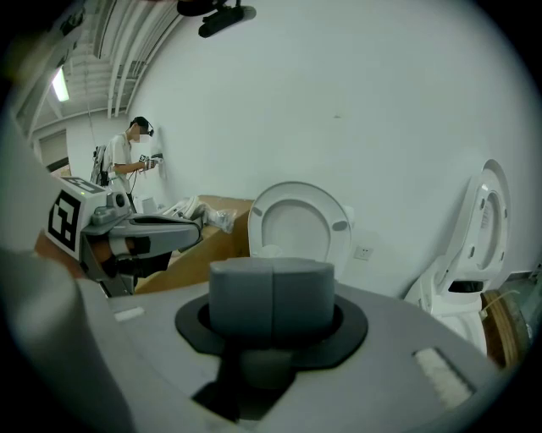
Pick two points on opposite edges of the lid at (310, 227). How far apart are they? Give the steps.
Real span ≈ 33.0 cm
Edges: (249, 213), (350, 236)
Apparent span = √((350 − 249)² + (236 − 213)²) = 104 px
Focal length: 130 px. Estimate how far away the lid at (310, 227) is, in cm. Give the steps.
Depth = focal length × real span ÷ apparent span = 130 × 33.0 ÷ 104 = 41.2 cm
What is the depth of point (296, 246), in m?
0.423
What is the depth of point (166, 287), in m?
0.298
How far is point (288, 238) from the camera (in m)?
0.430
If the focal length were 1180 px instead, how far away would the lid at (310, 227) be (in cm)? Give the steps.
Depth = focal length × real span ÷ apparent span = 1180 × 33.0 ÷ 104 = 374.4 cm
